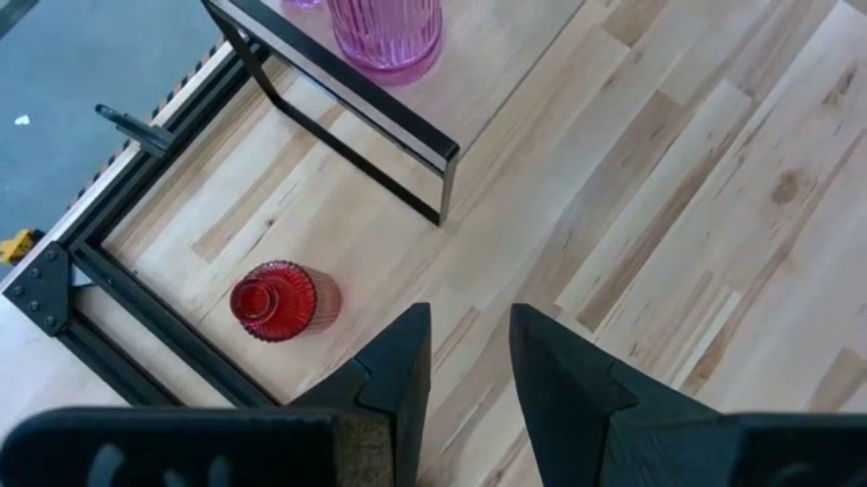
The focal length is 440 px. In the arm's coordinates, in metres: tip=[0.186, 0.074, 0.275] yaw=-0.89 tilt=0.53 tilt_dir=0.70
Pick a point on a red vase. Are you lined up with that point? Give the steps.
Red vase: at (275, 300)
Going straight down, the gripper lands at: (453, 328)
Offset right in the image ≈ -0.118 m
Offset up in the image ≈ 0.017 m
Image right, in the arm's axes = (cos(yaw), sin(yaw)) = (cos(-0.89), sin(-0.89)) = (0.629, -0.777)
Image up, in the arm's axes = (-sin(yaw), cos(yaw)) = (0.777, 0.629)
Move = offset right × image right + offset up × image up = -0.118 × (0.629, -0.777) + 0.017 × (0.777, 0.629) = (-0.061, 0.102) m
Target = tip + move = (0.186, 0.074) + (-0.061, 0.102) = (0.125, 0.176) m
Distance to move = √((-0.061)² + 0.102²) = 0.119 m
Lined up (within 0.02 m)? 0.119 ≥ 0.02, so no
